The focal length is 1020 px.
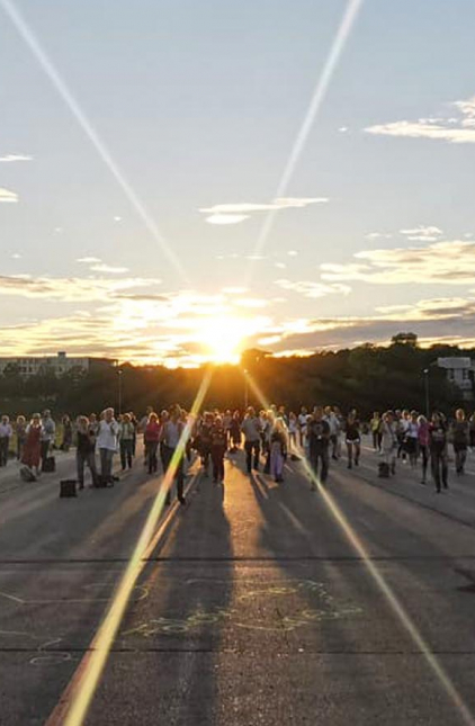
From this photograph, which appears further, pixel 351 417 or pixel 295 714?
pixel 351 417

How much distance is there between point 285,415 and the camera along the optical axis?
40000mm

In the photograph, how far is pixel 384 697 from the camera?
5578mm

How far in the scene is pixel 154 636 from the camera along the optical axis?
7.11 meters

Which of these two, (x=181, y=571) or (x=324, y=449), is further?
(x=324, y=449)

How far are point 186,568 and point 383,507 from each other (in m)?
6.87

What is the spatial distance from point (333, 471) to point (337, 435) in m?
4.94

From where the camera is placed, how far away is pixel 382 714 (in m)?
5.29

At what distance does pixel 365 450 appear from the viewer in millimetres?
39344

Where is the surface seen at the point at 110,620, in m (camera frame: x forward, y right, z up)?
(7.60, -0.94, -1.92)

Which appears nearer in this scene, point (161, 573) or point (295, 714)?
point (295, 714)

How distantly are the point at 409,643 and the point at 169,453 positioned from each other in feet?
40.2

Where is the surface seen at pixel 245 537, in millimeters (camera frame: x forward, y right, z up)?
(12633, 105, -2162)

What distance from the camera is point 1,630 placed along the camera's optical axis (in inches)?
289

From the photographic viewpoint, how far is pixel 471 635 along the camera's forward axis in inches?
277

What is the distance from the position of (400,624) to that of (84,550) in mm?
5048

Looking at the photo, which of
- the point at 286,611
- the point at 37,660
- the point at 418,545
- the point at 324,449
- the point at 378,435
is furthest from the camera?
the point at 378,435

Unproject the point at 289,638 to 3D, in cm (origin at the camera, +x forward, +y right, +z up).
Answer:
(705, 36, -191)

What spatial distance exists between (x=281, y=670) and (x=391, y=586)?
2.99m

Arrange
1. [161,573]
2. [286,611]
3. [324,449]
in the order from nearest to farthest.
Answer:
1. [286,611]
2. [161,573]
3. [324,449]

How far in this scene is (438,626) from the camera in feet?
24.1

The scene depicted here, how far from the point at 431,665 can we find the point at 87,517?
32.0ft

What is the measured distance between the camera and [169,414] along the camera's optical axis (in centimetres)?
2147
